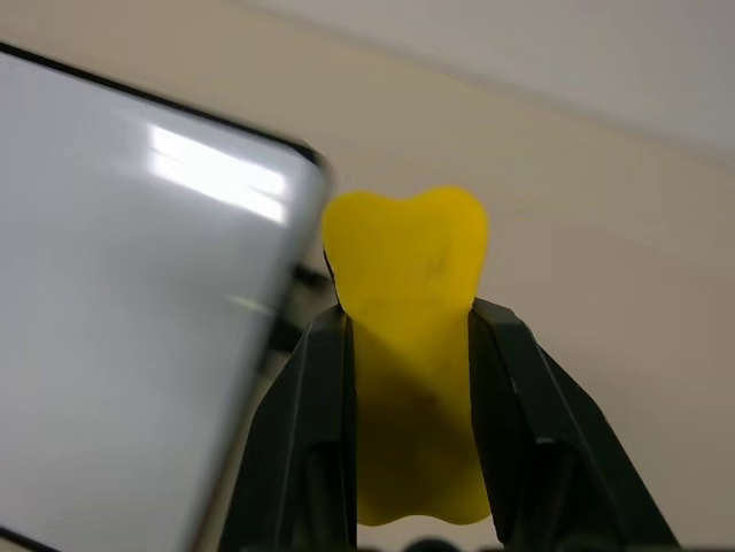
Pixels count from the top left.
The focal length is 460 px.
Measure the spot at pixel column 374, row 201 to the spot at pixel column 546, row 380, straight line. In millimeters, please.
46 millimeters
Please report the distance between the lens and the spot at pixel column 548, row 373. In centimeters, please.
7.0 centimeters
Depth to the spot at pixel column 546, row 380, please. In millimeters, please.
69 millimeters
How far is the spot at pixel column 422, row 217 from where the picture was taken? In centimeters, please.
9.2 centimeters
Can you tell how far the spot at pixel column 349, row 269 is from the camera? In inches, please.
3.6 inches
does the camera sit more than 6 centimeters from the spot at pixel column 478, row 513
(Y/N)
Y
